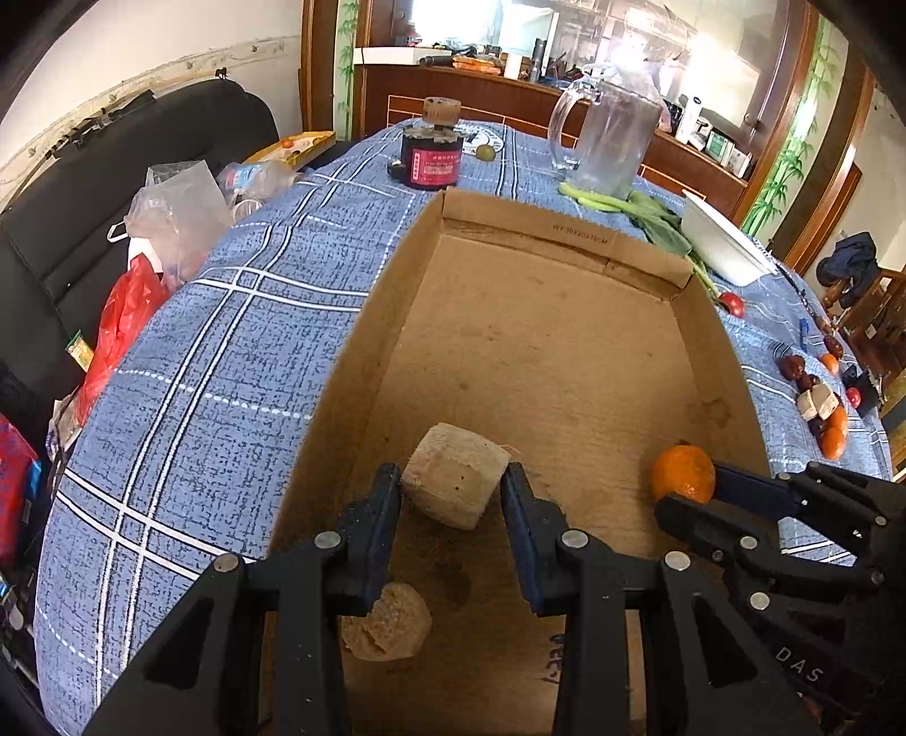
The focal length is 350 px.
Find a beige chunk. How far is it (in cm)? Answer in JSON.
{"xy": [451, 476], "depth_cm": 10.8}
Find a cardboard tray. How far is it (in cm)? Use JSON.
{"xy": [555, 336], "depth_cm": 19.3}
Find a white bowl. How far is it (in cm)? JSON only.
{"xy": [715, 239], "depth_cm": 26.4}
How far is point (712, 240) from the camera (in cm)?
26.9
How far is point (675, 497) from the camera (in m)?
0.115
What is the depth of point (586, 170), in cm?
31.6
